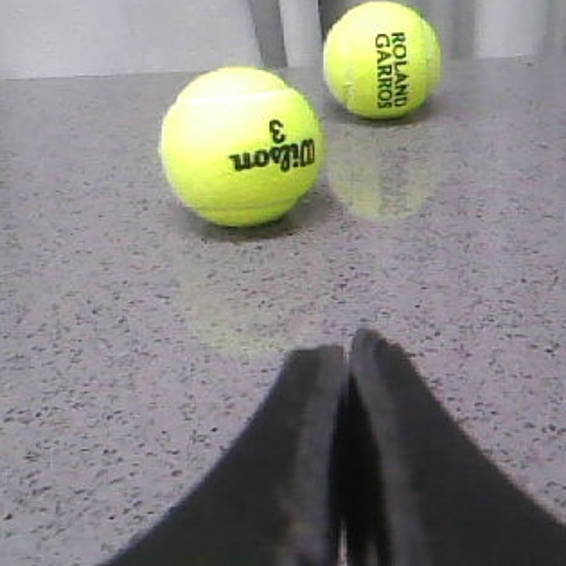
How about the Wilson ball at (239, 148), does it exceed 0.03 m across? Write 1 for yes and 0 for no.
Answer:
1
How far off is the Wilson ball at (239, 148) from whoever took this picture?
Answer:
That's 0.346 m.
